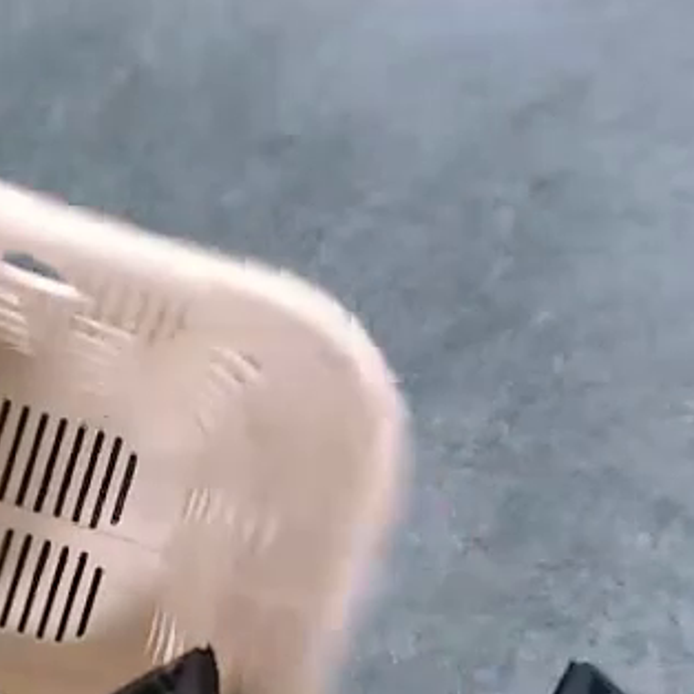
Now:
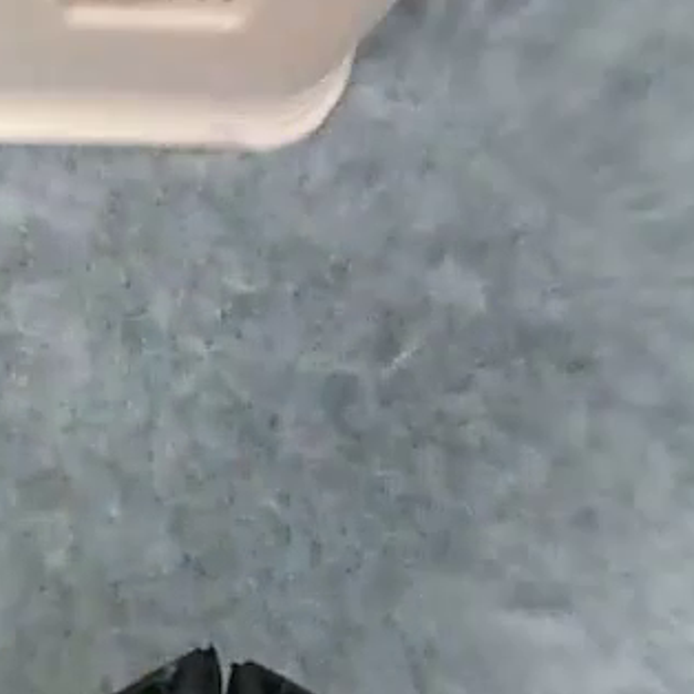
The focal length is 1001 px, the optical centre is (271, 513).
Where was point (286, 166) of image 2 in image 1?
out of view
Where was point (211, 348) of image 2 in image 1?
out of view
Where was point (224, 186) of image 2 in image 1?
out of view
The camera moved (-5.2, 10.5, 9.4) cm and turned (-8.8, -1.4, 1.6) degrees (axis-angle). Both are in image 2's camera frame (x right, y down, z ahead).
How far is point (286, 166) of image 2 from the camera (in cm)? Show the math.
In image 1: out of view, so can't triangulate
Depth by eye ≈ 16.9 cm
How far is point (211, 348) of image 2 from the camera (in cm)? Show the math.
In image 1: out of view, so can't triangulate
Depth by eye ≈ 17.1 cm
